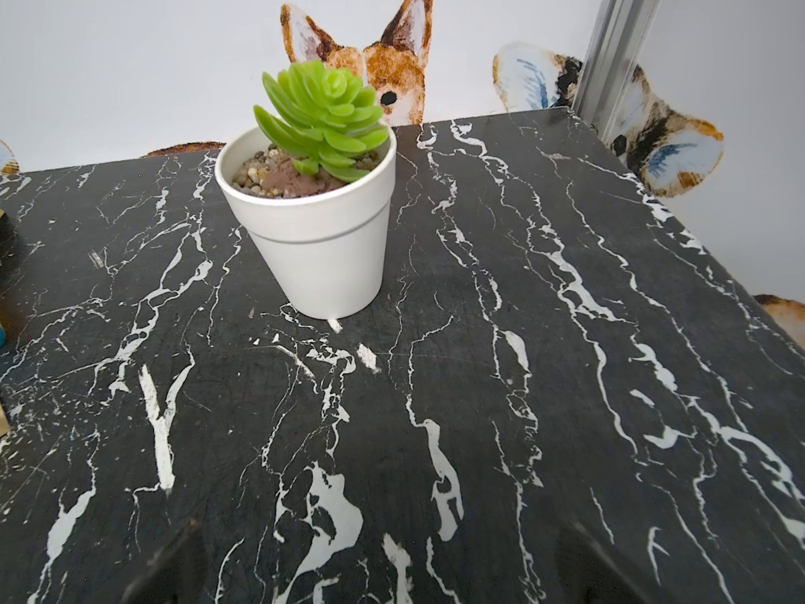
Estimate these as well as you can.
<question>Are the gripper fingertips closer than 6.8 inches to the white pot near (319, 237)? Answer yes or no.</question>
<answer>yes</answer>
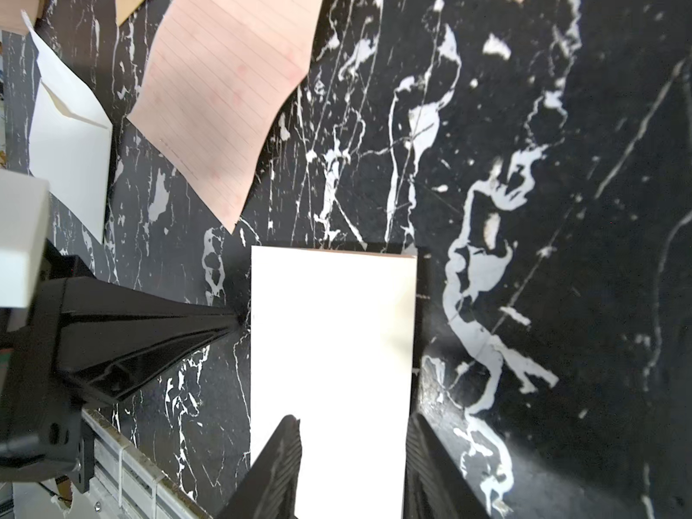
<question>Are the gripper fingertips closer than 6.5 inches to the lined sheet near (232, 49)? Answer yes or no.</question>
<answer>no</answer>
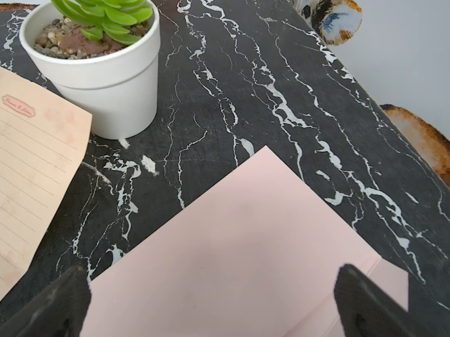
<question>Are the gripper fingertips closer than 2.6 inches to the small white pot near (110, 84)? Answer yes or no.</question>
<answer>no</answer>
